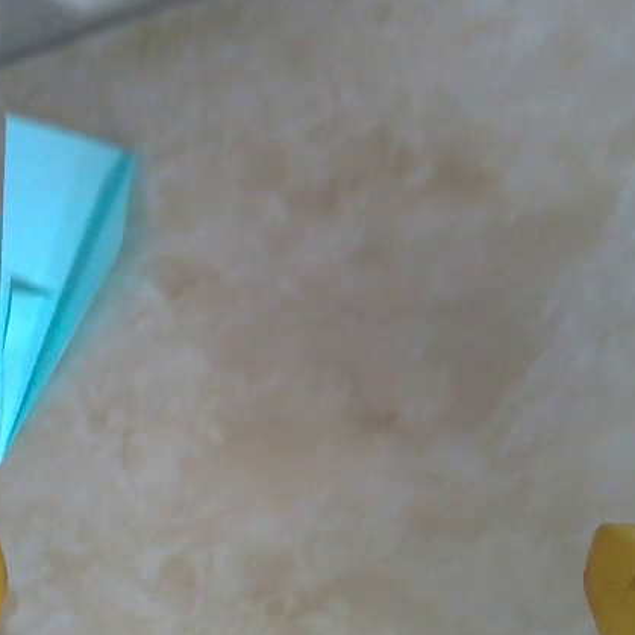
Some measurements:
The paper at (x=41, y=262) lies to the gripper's left.
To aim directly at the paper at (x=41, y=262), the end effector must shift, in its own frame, down.
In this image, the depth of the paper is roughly 35 cm.
